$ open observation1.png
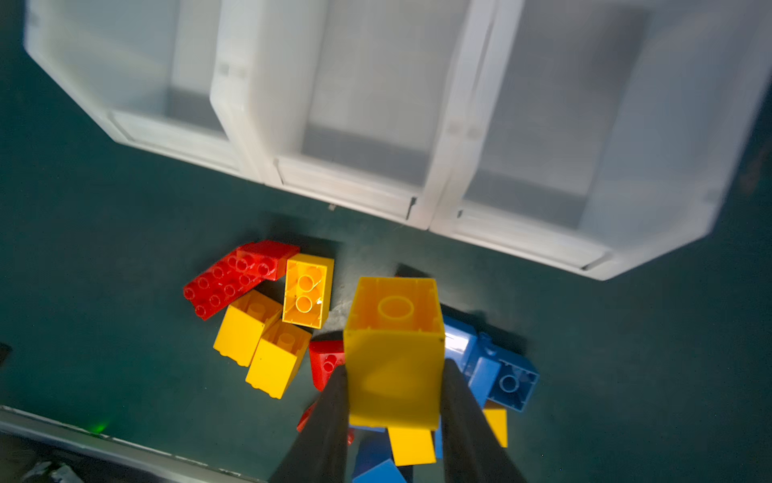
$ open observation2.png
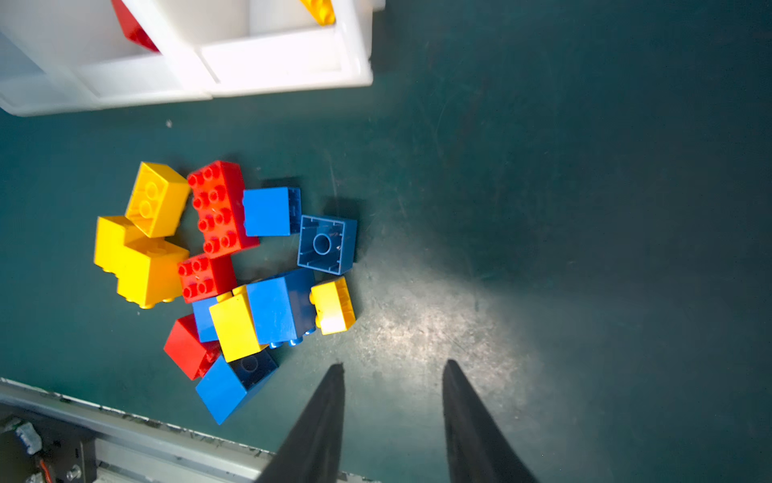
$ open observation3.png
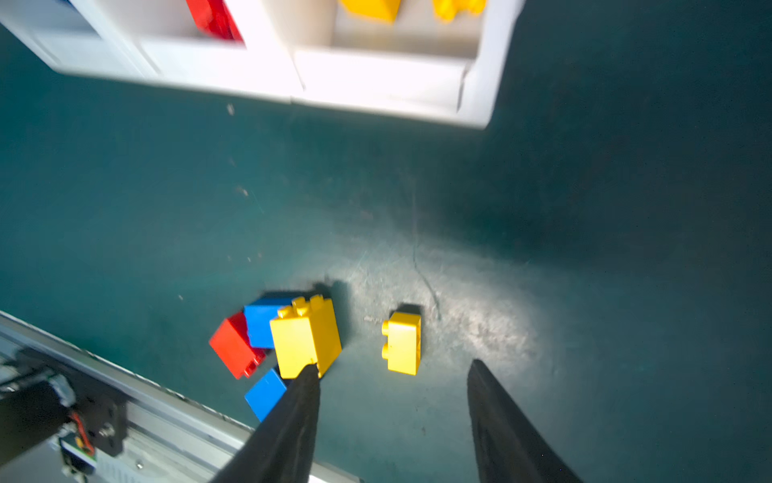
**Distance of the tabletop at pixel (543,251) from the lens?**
160 mm

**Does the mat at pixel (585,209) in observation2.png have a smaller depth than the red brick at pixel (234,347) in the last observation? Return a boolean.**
true

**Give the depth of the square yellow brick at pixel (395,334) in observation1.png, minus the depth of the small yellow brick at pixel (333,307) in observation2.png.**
-101 mm

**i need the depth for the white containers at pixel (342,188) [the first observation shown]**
181 mm

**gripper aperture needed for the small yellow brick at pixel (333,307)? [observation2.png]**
24 mm

